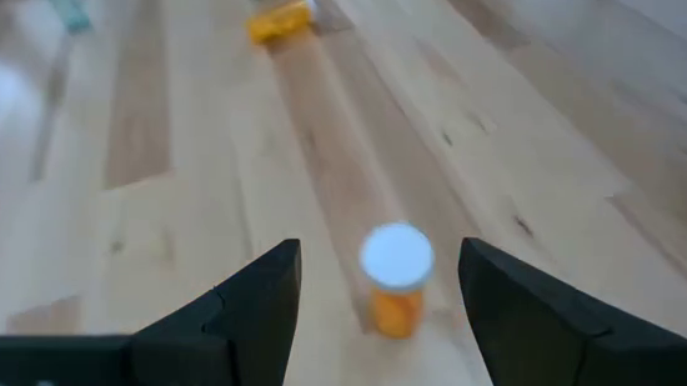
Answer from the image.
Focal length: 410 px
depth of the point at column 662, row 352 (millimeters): 47
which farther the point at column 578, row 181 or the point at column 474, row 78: point at column 474, row 78
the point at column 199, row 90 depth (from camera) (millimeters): 331
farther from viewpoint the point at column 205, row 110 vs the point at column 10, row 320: point at column 205, row 110
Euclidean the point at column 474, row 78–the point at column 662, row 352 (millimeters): 285
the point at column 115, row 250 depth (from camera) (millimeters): 237
